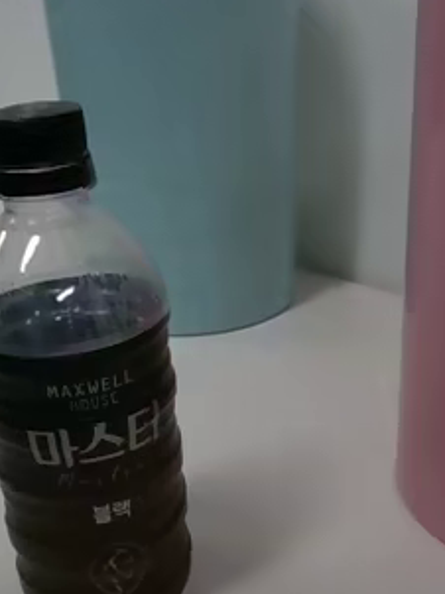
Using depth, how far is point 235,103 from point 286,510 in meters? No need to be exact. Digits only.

0.24

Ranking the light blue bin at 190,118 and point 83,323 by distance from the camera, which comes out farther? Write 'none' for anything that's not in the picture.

light blue bin at 190,118

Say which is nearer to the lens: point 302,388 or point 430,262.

point 430,262

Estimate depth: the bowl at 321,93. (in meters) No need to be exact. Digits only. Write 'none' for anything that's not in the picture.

none

